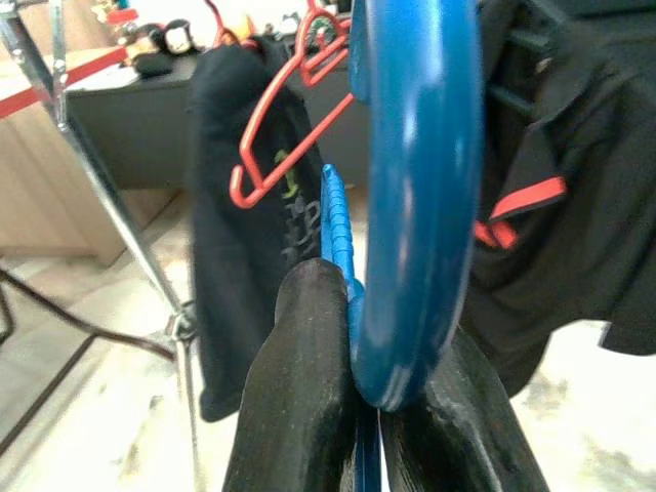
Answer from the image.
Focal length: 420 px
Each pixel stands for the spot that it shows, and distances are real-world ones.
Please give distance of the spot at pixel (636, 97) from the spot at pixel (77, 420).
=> 115.8 centimeters
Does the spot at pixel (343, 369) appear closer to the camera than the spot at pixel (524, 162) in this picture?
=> yes
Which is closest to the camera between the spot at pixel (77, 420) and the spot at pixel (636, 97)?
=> the spot at pixel (636, 97)
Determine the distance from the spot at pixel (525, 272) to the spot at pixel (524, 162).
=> 14.5 centimeters
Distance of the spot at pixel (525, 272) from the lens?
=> 43.2 centimeters
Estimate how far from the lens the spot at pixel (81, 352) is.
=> 108.1 centimeters
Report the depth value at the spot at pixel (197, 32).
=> 129.4 centimeters
